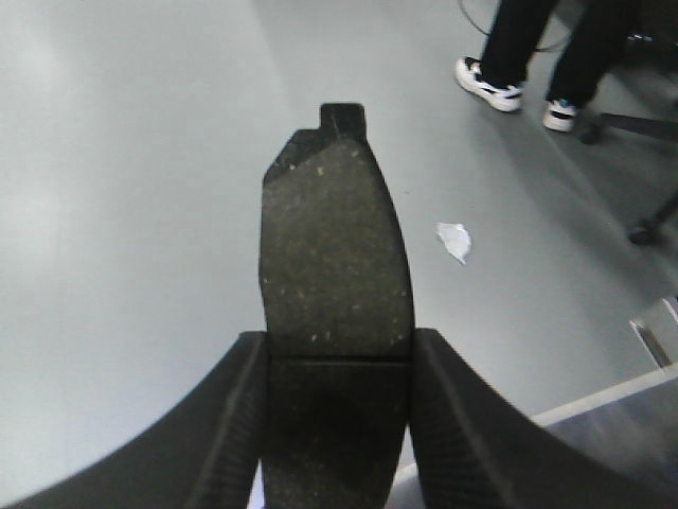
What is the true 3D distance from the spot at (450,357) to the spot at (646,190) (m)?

1.62 metres

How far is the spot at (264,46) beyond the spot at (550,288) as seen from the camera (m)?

0.57 metres

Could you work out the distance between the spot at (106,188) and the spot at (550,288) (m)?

1.20 metres

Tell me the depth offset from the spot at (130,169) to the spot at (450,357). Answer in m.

-1.40 metres

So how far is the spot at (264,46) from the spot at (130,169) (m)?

0.69 metres

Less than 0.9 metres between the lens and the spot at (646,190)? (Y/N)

N

